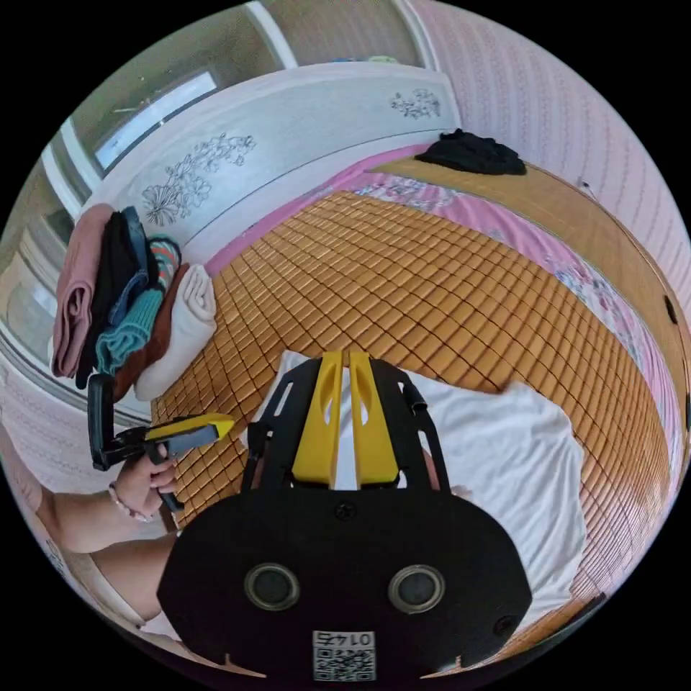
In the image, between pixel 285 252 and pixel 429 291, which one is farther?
pixel 285 252

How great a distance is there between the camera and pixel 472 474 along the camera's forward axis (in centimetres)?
16.8

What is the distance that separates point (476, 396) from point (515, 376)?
0.067m

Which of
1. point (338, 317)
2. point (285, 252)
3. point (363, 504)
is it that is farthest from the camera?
point (285, 252)

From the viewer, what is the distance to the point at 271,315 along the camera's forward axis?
0.340m

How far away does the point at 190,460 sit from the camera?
0.836ft

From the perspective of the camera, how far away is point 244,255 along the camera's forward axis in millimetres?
474

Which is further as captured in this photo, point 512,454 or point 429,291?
point 429,291

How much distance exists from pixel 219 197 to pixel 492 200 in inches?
30.19

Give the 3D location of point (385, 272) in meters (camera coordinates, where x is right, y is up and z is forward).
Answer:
(0.063, 0.134, 0.317)

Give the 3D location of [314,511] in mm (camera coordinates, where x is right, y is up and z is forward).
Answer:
(-9, -42, 43)

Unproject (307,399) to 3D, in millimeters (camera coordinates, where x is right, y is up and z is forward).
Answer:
(-17, -19, 83)

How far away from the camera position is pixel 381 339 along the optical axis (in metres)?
0.264

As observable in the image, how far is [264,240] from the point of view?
1.584 feet

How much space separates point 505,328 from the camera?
0.227 m

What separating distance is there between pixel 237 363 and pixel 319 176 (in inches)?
26.05

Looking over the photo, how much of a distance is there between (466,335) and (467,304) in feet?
0.170

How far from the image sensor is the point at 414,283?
293 millimetres

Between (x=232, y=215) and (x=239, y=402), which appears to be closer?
(x=239, y=402)

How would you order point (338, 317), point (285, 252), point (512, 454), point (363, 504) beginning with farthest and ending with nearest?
point (285, 252), point (338, 317), point (512, 454), point (363, 504)

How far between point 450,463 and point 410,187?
67.2 cm

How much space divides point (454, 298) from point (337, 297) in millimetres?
178

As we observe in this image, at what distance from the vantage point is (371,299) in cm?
29.6
